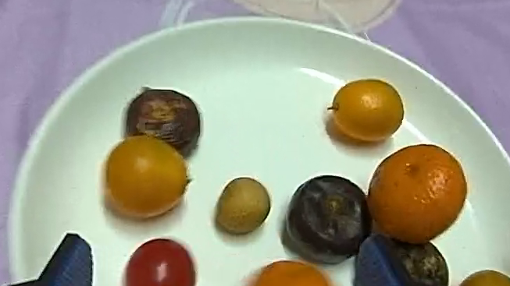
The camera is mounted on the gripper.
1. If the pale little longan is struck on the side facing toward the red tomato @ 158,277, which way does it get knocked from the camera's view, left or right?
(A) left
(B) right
(B) right
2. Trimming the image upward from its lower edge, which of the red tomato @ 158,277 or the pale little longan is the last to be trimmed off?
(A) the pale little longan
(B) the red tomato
(A) the pale little longan
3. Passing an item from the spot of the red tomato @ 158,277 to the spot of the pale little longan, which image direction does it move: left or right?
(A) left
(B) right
(B) right
